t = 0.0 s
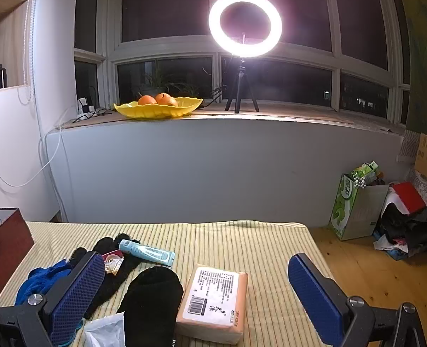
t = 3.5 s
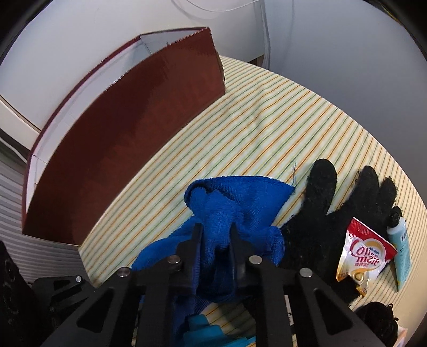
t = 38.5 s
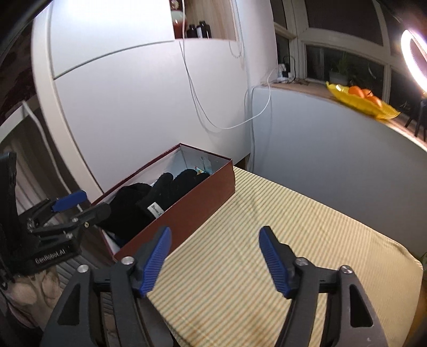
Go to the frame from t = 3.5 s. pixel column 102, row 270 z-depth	14.9 centimetres
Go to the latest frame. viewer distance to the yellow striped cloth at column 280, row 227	31.2 centimetres
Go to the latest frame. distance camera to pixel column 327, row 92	49.2 centimetres
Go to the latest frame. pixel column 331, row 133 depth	43.6 centimetres
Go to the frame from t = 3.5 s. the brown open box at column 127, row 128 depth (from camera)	13.5 centimetres
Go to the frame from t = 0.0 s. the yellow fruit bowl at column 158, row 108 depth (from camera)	61.0 centimetres
